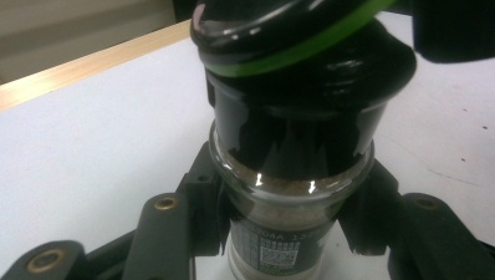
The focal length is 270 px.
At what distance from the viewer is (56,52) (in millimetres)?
1185

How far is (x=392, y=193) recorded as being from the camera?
0.215ft

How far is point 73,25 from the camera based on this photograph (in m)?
1.208

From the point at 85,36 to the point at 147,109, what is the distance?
132.3cm

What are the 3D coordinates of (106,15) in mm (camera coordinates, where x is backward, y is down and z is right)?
(-1304, -595, -675)

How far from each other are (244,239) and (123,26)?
1583 mm

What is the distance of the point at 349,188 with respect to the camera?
58 millimetres

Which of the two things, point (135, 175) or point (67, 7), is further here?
point (67, 7)

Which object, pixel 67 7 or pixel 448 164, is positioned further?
pixel 67 7

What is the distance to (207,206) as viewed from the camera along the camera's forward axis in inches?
2.79

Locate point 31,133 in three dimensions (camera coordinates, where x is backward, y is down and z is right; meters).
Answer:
(-0.195, -0.004, -0.154)

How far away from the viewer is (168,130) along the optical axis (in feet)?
0.641

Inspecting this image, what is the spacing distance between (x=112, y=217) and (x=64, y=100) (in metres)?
0.138

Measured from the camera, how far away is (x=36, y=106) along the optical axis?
0.726 ft

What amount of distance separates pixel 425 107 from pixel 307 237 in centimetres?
19.7

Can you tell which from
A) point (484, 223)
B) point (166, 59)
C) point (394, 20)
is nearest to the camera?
point (484, 223)

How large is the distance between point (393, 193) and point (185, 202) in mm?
52

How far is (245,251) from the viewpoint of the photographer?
0.082m

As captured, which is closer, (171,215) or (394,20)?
(171,215)

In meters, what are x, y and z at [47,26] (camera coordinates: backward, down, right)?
(-1.131, -0.468, -0.825)

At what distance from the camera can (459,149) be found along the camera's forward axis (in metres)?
0.174

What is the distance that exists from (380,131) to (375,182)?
138 millimetres

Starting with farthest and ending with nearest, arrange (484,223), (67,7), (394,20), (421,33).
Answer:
(67,7) > (394,20) > (484,223) > (421,33)
